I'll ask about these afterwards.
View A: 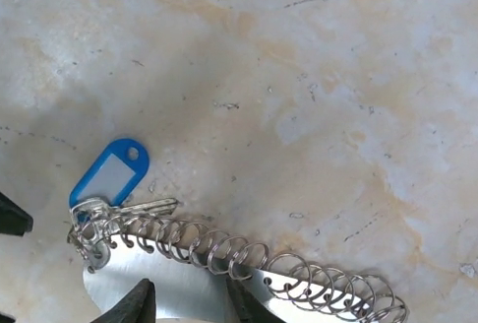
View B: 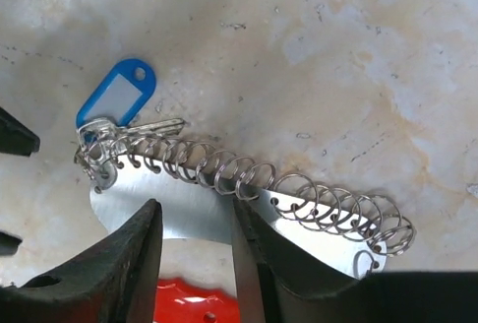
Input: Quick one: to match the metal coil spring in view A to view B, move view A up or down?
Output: up
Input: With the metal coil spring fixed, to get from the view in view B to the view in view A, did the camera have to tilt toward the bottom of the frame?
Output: no
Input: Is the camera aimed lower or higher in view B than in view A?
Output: lower
